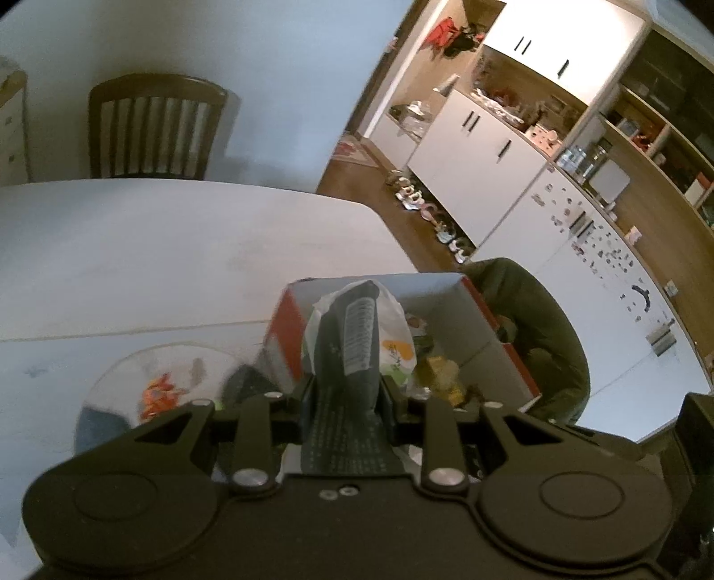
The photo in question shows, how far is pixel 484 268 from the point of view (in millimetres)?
840

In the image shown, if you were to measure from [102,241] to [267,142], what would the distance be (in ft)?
3.265

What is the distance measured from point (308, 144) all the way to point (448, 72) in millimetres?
2031

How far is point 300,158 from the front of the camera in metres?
1.307

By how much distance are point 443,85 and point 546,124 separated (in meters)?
0.863

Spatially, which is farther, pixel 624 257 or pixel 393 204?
pixel 393 204

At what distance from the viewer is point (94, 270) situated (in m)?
0.326

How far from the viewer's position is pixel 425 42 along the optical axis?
7.202 feet

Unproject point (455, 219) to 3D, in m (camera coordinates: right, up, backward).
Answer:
(0.749, 0.608, -2.256)

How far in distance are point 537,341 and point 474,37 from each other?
2.760m

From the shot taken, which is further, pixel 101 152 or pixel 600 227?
pixel 600 227

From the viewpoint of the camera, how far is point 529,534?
3.8 centimetres

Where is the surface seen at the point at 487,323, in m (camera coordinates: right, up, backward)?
(0.188, -0.027, -0.435)

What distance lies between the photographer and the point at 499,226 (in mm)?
1963

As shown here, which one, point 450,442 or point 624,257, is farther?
point 624,257

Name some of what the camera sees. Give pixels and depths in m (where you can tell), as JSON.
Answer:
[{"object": "white table", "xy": [155, 249], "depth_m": 0.389}, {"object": "red cardboard box", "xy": [286, 330], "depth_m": 0.313}, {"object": "orange clownfish toy", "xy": [157, 394], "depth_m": 0.274}, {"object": "round clear plate", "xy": [134, 383]}]

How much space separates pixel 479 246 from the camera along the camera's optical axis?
2117mm

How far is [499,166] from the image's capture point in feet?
6.205
